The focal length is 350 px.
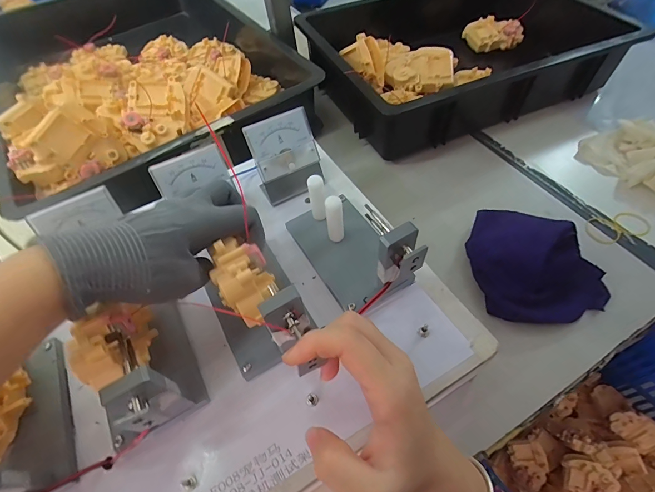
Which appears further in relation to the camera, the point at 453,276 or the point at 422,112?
the point at 422,112

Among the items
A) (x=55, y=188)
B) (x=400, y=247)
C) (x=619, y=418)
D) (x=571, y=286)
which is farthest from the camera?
(x=619, y=418)

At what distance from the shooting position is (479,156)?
49.0 cm

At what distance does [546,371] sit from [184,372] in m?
0.329

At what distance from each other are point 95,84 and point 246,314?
460 mm

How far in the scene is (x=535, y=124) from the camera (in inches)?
22.77

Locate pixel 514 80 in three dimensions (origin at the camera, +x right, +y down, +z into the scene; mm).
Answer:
(245, -217, 460)

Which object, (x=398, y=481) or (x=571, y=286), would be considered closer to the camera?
(x=398, y=481)

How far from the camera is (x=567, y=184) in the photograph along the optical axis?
473 mm

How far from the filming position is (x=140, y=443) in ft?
0.843

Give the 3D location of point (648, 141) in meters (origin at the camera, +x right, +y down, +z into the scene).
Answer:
(0.410, -0.133, 0.448)

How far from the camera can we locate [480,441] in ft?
1.085

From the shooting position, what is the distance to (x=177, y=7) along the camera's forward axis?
81.3 centimetres

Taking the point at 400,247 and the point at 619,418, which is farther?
the point at 619,418

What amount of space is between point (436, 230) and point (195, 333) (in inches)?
11.47

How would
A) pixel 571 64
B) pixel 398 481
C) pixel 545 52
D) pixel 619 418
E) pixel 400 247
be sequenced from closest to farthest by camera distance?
pixel 398 481, pixel 400 247, pixel 571 64, pixel 545 52, pixel 619 418

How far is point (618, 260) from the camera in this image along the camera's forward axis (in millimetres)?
398

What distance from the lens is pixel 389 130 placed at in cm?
45.0

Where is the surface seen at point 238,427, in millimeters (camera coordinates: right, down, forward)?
(-66, 134, 259)

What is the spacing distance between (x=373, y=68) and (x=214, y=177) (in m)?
0.296

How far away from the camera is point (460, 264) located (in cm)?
39.0

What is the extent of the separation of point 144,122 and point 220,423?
35.4cm

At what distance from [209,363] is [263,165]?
189mm
